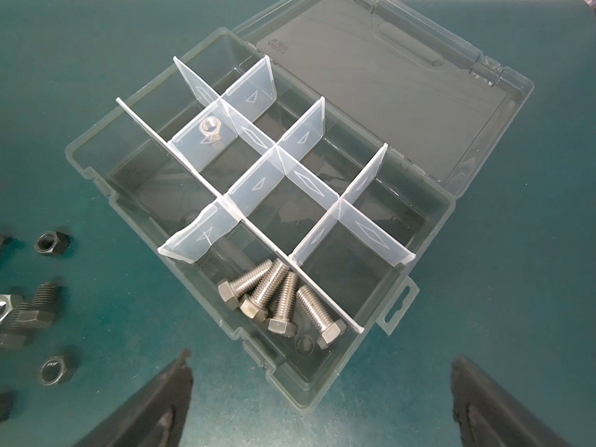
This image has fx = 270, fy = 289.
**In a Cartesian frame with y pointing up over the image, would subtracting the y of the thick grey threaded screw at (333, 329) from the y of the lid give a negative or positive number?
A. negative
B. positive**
B.

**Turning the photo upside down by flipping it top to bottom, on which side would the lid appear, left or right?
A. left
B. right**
B.

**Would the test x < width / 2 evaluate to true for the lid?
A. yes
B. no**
B.

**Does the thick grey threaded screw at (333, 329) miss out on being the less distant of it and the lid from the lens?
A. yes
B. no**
B.

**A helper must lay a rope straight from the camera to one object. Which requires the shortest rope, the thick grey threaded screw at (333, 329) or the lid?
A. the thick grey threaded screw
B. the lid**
A.

